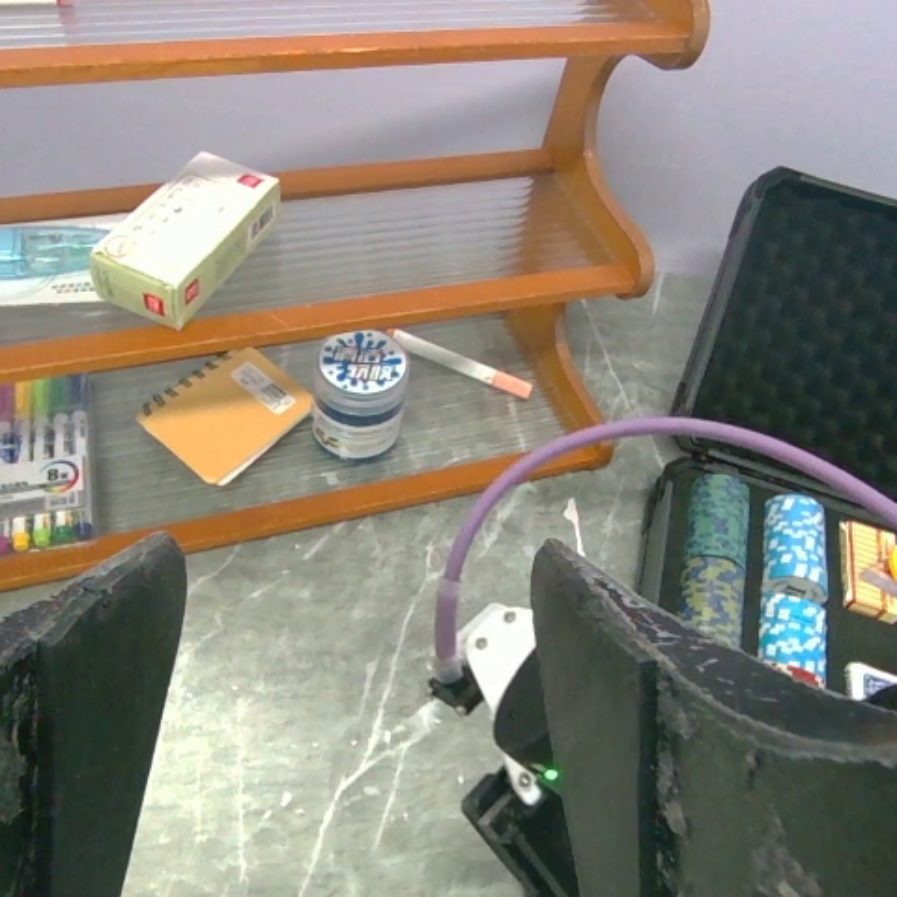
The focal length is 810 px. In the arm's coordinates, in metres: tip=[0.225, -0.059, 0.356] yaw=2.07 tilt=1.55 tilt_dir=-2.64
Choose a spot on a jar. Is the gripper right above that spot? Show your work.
Jar: pixel (361, 363)
Spot straight below the gripper: (291, 892)
Error right in the image ≈ 0.016 m
Error up in the image ≈ 0.299 m
Image right, in the arm's axes = (cos(yaw), sin(yaw)) = (cos(2.07), sin(2.07)) = (-0.479, 0.878)
Image up, in the arm's axes = (-sin(yaw), cos(yaw)) = (-0.878, -0.479)
Move = error right * image right + error up * image up = 0.016 * (-0.479, 0.878) + 0.299 * (-0.878, -0.479) = (-0.270, -0.129) m
Target = tip + move = (0.225, -0.059) + (-0.270, -0.129) = (-0.045, -0.188) m
Distance to move = sqrt((-0.270)^2 + (-0.129)^2) = 0.299 m
Lined up (within 0.02 m)? 0.299 >= 0.02, so no
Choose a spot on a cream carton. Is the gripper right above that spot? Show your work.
Cream carton: pixel (174, 247)
Spot straight below the gripper: (291, 892)
Error right in the image ≈ -0.093 m
Error up in the image ≈ 0.272 m
Image right, in the arm's axes = (cos(yaw), sin(yaw)) = (cos(2.07), sin(2.07)) = (-0.479, 0.878)
Image up, in the arm's axes = (-sin(yaw), cos(yaw)) = (-0.878, -0.479)
Move = error right * image right + error up * image up = -0.093 * (-0.479, 0.878) + 0.272 * (-0.878, -0.479) = (-0.194, -0.212) m
Target = tip + move = (0.225, -0.059) + (-0.194, -0.212) = (0.031, -0.271) m
Distance to move = sqrt((-0.194)^2 + (-0.212)^2) = 0.287 m
Lined up (within 0.02 m)? 0.287 >= 0.02, so no
